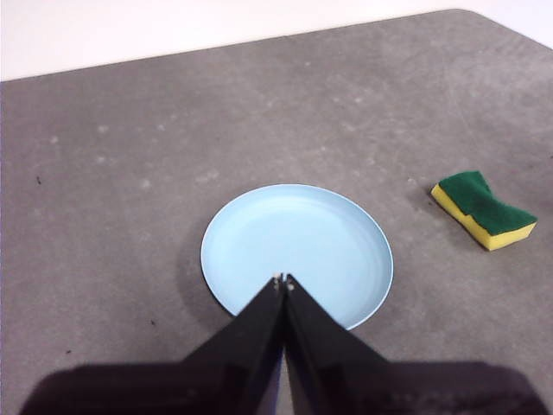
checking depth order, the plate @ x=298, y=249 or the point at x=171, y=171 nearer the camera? plate @ x=298, y=249
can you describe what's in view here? a light blue plate sits on a dark grey-brown tabletop, with a yellow and green sponge off to its right. the dark gripper pokes in from the bottom of the photo, in front of the plate's near edge. the rest of the table is empty, and there's a pale surface behind it.
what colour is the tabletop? it's a dark greyish brown.
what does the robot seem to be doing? maybe wiping or moving a plate
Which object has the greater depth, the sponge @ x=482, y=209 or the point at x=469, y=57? point at x=469, y=57
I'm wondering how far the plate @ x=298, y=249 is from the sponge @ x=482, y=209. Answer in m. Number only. 0.230
